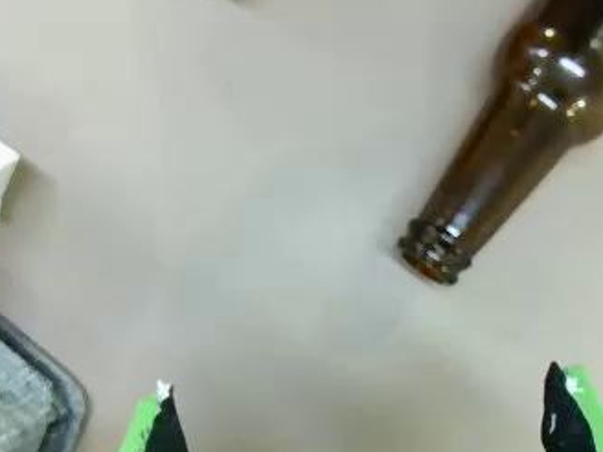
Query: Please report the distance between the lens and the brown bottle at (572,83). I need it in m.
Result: 0.219 m
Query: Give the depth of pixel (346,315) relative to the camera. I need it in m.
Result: 0.252 m
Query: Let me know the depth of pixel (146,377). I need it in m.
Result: 0.243 m
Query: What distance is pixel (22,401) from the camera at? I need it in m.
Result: 0.200 m
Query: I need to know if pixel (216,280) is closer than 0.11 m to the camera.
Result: No
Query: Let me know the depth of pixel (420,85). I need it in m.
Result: 0.265 m
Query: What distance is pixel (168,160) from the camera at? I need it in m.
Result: 0.254 m
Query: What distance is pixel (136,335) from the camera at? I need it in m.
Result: 0.245 m
